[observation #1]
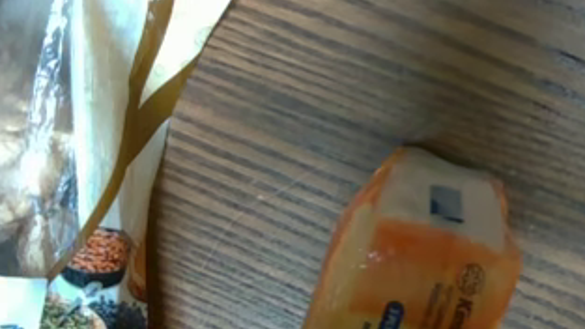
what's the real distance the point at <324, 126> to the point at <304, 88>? about 0.9 cm
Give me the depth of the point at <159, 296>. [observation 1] about 15.6 cm
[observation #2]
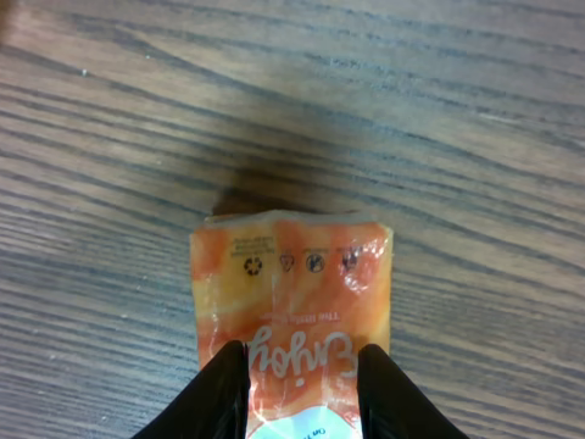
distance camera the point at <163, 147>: about 12.1 cm
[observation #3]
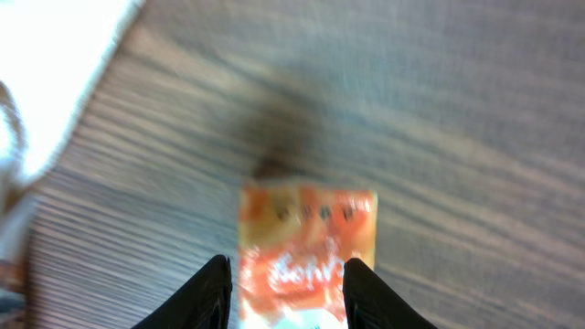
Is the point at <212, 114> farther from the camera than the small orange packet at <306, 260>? yes
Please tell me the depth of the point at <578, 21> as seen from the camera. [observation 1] about 11.6 cm
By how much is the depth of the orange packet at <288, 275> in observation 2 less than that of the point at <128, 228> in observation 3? 3.9 cm
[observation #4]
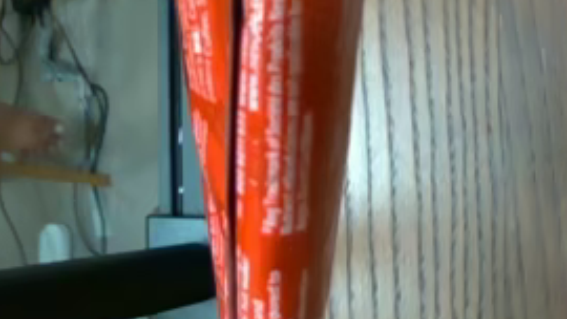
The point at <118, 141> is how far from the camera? about 148.9 cm
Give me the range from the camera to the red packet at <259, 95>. about 6.1 cm
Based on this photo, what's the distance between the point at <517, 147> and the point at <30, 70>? about 160.7 cm
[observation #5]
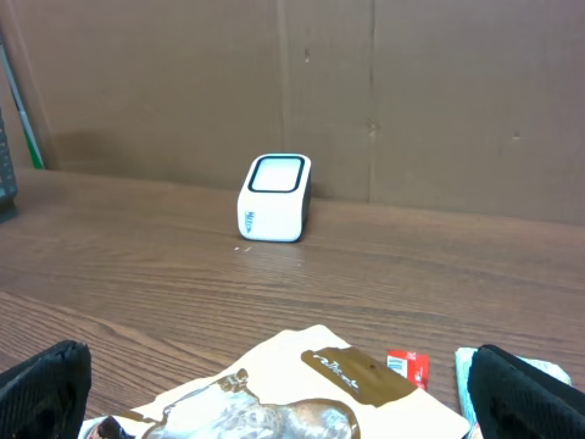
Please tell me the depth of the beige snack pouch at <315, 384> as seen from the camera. about 28.6 cm
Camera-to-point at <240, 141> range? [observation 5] about 71.0 cm
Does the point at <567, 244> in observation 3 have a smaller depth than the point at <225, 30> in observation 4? no
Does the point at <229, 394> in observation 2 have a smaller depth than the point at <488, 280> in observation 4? yes
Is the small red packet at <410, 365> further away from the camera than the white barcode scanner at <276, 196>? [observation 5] no
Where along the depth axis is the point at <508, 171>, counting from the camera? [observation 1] about 12.4 cm
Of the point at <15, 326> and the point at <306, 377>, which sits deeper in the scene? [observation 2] the point at <15, 326>
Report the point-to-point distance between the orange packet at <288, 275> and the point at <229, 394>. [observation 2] about 3.2 cm
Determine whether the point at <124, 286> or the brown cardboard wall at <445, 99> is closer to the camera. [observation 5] the point at <124, 286>
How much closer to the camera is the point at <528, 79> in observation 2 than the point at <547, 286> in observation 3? 2.5 cm
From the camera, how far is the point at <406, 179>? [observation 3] about 13.4 cm
